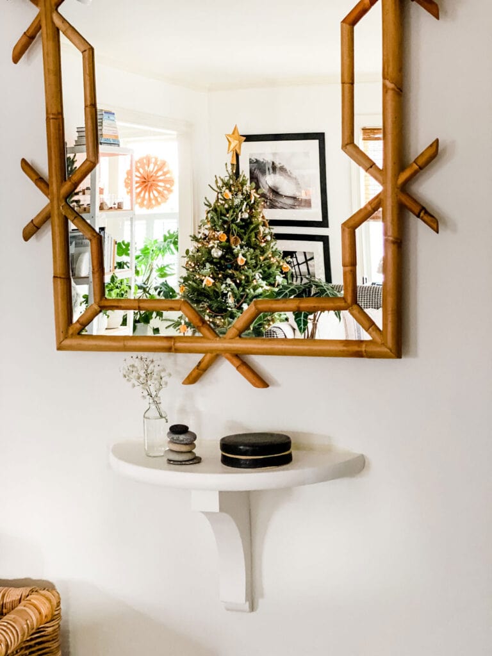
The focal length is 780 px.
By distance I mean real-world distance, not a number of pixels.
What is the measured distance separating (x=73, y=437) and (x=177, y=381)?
299 millimetres

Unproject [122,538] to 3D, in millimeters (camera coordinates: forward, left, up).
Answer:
(1786, 284, -484)

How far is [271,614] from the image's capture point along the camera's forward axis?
1.66 metres

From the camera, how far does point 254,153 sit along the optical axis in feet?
5.09

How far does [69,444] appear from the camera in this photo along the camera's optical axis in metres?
1.81

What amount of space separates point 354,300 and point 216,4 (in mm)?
657

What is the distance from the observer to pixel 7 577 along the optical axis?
1.89 m

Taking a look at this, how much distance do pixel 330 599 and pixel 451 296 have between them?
2.23ft

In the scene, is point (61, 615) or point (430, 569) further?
point (61, 615)

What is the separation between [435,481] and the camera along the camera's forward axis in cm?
152

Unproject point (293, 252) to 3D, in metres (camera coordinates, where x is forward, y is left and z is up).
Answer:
(1.54, -0.09, 0.15)

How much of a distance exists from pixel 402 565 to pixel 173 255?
0.78m

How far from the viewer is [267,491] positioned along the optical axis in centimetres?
166

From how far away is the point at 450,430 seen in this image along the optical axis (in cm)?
150

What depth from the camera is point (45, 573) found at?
1851 mm

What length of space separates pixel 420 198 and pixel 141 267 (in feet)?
1.96

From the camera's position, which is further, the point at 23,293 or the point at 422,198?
the point at 23,293

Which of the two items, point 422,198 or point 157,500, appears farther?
point 157,500

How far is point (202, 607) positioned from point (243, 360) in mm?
564

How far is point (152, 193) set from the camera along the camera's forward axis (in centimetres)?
164

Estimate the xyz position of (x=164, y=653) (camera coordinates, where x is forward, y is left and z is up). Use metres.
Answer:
(1.75, 0.18, -0.74)
